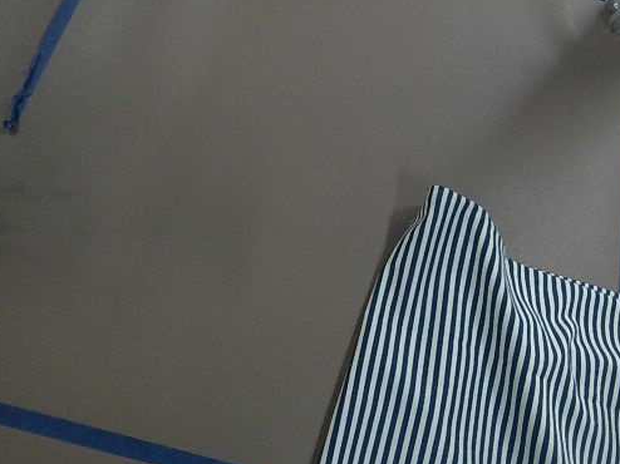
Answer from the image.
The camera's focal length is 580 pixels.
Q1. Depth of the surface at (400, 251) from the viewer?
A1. 35.5 cm

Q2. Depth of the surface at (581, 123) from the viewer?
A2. 41.4 cm

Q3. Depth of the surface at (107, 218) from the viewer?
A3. 33.6 cm

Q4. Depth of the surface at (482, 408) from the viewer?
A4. 33.6 cm

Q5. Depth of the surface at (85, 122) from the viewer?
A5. 35.3 cm

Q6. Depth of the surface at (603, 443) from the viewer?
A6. 34.0 cm

